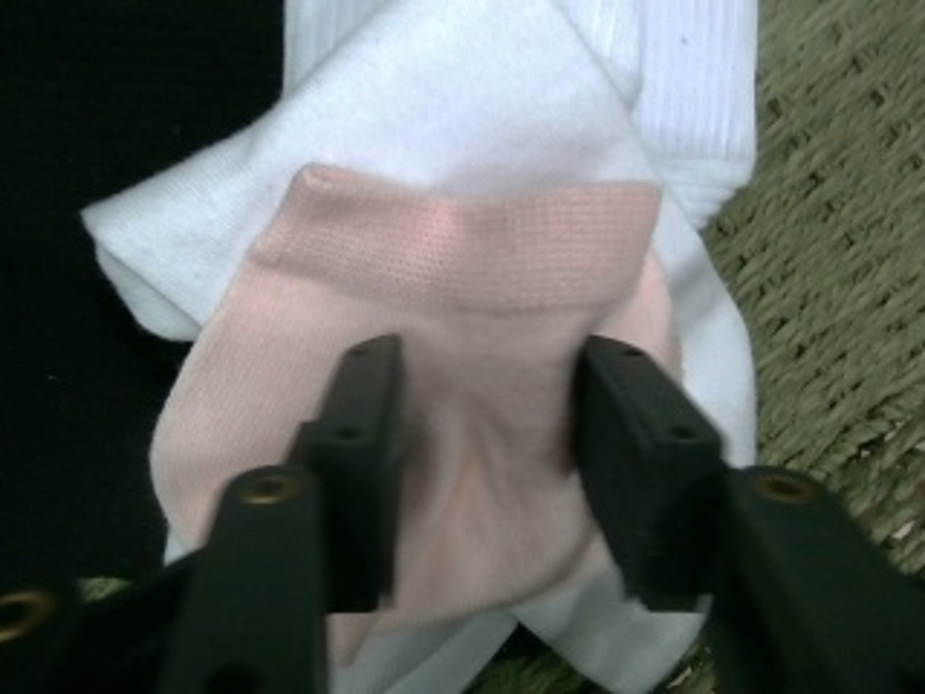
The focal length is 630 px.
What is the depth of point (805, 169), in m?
0.15
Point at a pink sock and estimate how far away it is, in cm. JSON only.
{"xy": [501, 279], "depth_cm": 9.8}
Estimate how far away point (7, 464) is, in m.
0.11
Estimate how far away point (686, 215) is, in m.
0.13
